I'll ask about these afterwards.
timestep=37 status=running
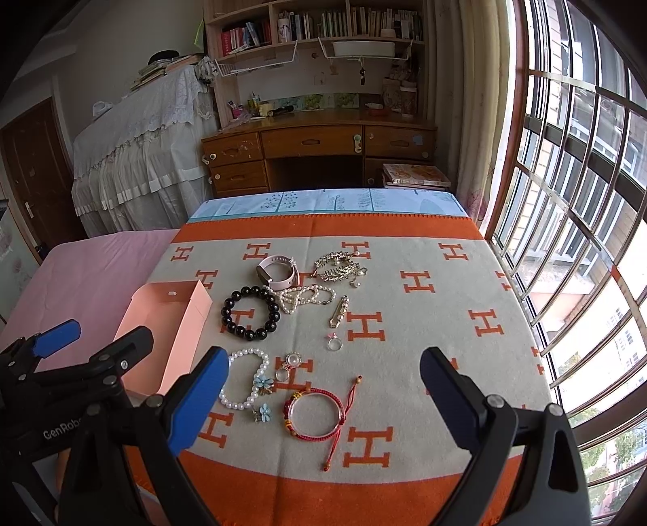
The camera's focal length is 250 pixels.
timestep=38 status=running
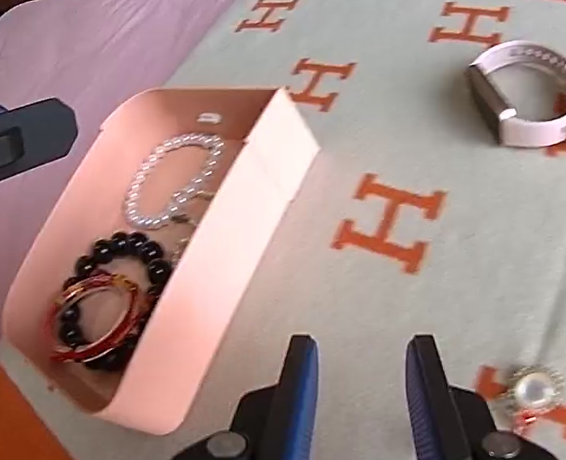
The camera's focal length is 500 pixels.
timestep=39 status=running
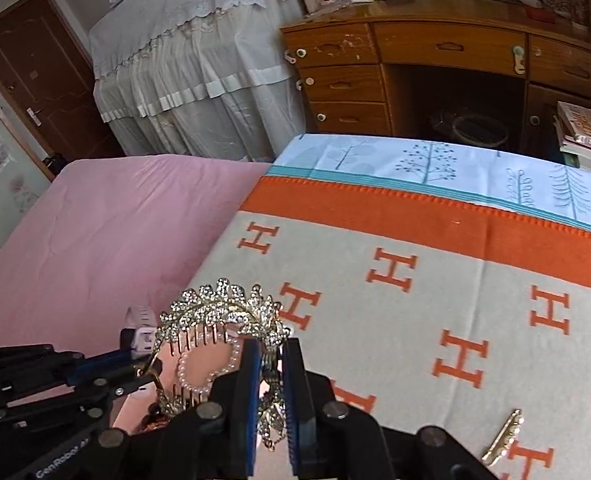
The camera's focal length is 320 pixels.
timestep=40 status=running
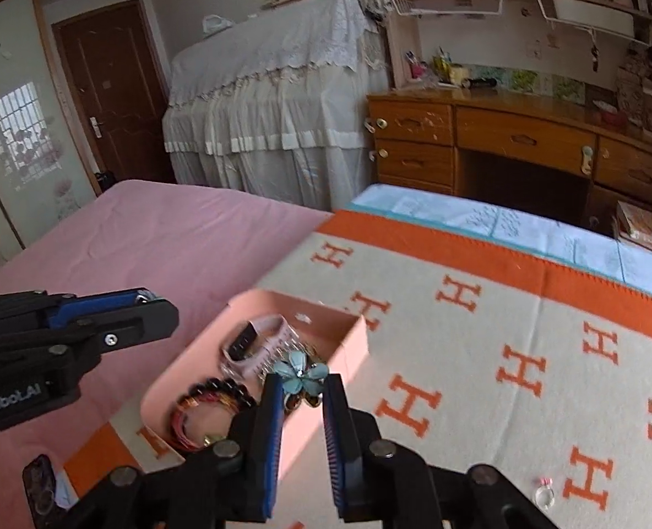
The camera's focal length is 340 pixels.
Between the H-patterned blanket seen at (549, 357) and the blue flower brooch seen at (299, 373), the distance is 26.4 cm.
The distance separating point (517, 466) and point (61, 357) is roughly 27.9 cm.
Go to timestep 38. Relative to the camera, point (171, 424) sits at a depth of 21.8 cm.
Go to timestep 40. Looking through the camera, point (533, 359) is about 26.1 cm away.
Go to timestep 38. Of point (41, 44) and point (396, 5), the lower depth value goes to point (396, 5).
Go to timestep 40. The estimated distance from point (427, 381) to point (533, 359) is 10.8 cm.
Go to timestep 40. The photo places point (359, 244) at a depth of 45.5 cm.
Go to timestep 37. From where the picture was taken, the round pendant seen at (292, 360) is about 27.8 cm away.
